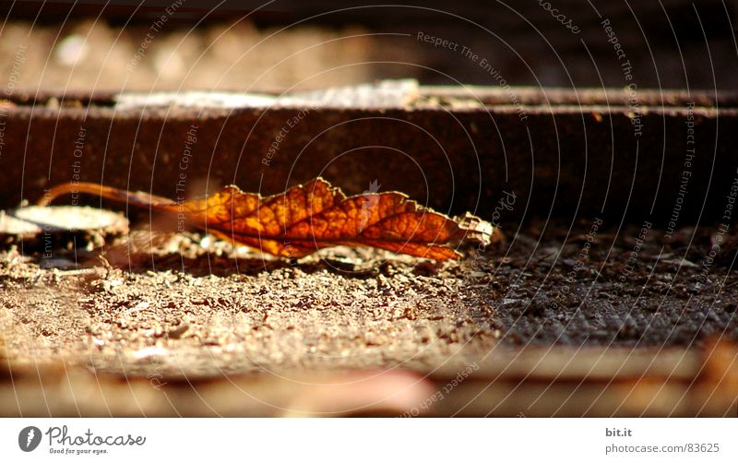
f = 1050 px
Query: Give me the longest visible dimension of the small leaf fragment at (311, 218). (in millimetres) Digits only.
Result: 80
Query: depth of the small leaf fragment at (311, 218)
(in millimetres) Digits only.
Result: 188
